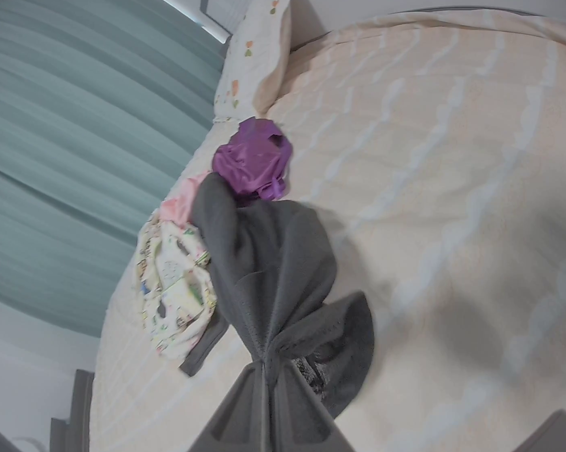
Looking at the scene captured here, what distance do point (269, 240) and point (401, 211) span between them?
11.9 centimetres

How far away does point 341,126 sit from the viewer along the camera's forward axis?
27.0 cm

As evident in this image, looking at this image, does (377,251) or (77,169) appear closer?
(377,251)

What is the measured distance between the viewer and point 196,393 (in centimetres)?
21.4

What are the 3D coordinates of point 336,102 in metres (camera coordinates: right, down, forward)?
(0.086, -0.196, 0.310)

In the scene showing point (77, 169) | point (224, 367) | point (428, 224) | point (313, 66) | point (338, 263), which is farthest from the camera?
point (77, 169)

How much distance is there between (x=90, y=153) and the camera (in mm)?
1074

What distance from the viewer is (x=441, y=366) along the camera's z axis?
0.091 metres

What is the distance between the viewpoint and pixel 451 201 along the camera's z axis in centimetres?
13.5

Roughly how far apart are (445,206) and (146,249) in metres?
0.448

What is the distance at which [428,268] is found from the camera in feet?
0.417

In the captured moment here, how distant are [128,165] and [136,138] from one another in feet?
0.656

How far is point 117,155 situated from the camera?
117.5 cm

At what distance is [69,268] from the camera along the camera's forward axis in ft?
4.369

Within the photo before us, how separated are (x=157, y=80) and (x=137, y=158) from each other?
0.548m

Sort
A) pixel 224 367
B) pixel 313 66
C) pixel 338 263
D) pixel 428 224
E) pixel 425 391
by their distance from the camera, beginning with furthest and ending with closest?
pixel 313 66, pixel 224 367, pixel 338 263, pixel 428 224, pixel 425 391

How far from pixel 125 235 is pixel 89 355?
71.50 inches

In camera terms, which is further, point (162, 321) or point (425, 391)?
point (162, 321)

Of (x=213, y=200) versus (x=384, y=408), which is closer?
(x=384, y=408)

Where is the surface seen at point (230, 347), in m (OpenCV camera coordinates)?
(-0.061, 0.143, 0.217)

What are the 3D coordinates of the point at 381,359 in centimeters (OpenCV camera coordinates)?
(6.8, 8.7, 11.7)

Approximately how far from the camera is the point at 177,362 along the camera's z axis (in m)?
0.276

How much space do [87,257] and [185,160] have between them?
1.253m
